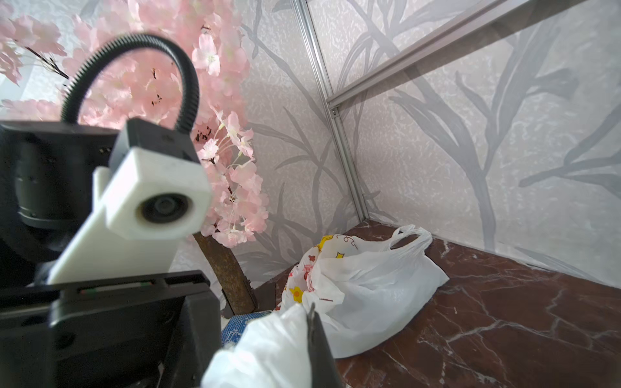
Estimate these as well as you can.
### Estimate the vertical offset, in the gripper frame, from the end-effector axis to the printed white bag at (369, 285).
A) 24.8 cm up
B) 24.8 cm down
B

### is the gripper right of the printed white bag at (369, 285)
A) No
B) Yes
A

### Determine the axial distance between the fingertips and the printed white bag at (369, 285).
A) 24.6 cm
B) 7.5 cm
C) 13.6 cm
A

